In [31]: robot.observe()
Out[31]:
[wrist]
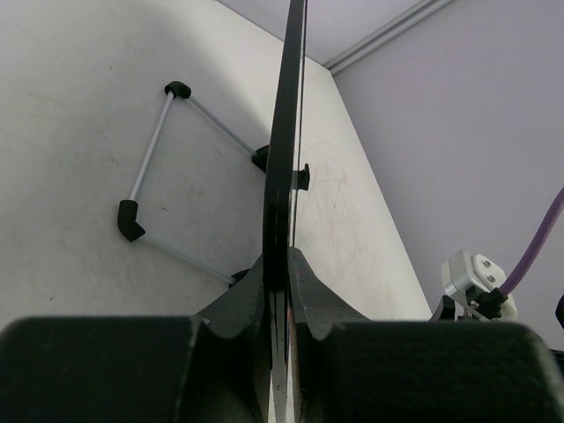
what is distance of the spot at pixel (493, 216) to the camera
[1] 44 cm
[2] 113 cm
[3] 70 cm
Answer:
[3]
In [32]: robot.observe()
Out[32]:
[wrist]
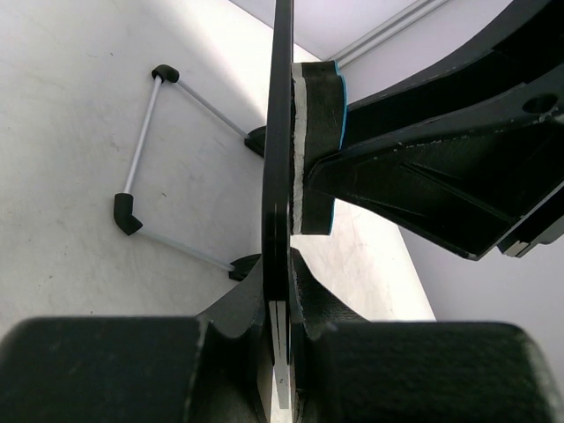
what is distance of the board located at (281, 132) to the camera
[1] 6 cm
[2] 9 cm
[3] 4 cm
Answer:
[2]
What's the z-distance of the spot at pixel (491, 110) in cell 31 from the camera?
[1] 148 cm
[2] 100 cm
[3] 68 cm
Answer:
[3]
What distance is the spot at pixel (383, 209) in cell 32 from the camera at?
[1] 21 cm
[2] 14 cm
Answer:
[2]
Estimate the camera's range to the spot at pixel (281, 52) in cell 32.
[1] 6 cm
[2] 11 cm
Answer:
[2]
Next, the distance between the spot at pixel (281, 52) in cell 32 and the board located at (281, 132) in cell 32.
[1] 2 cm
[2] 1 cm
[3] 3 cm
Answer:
[3]
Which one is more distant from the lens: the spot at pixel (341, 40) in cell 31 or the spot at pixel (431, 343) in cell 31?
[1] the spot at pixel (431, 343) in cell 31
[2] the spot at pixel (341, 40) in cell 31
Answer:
[2]
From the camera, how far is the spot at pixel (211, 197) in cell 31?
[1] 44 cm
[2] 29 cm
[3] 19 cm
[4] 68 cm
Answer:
[2]
